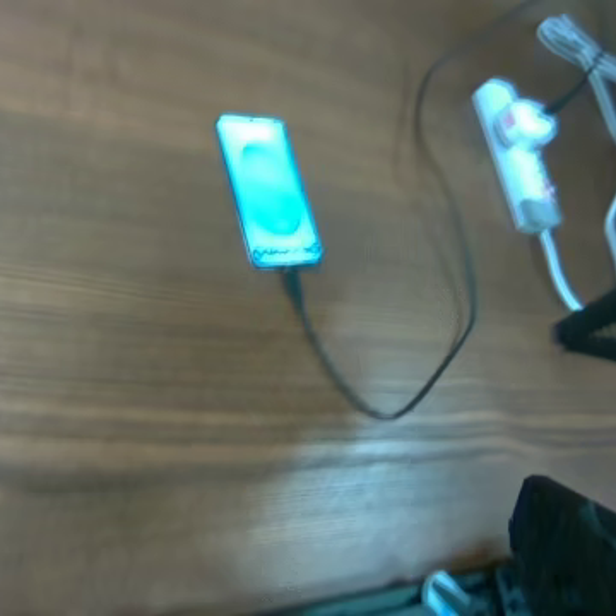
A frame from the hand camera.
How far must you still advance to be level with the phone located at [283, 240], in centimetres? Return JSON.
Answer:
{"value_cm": 38}
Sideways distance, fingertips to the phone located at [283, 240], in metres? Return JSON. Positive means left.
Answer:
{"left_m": -0.03}
